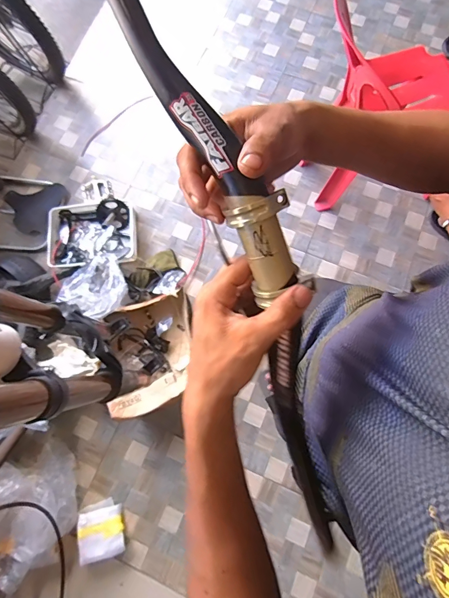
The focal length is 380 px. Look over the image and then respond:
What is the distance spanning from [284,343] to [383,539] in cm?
13.9

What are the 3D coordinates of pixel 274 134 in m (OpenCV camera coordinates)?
(0.039, -0.128, 0.265)

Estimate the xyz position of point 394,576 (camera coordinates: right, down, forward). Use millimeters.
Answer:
(99, 153, 235)

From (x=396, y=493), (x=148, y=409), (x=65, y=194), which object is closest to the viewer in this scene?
(x=396, y=493)

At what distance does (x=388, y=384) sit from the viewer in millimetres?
294

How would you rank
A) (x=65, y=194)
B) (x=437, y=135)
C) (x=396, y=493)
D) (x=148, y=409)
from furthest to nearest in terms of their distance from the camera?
(x=65, y=194)
(x=148, y=409)
(x=437, y=135)
(x=396, y=493)

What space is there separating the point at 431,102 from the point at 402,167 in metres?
1.025

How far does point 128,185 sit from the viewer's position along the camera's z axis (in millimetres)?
1597

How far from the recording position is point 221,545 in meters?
0.322

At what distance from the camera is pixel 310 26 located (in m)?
1.652

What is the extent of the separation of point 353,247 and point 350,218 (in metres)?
0.126

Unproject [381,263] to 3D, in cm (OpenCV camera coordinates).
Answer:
(62.9, -16.0, 144.0)

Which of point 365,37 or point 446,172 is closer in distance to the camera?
point 446,172

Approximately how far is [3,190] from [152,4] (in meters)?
1.167

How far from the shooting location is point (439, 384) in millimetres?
238

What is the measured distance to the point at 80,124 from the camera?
1666 mm

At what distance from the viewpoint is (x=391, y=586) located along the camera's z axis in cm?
23.8

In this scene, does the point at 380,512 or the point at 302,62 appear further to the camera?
the point at 302,62

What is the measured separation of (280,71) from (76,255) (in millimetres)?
1258

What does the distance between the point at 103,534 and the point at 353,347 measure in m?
1.276

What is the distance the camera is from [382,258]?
4.725 feet

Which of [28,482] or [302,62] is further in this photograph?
[302,62]

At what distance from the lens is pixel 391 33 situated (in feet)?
5.242
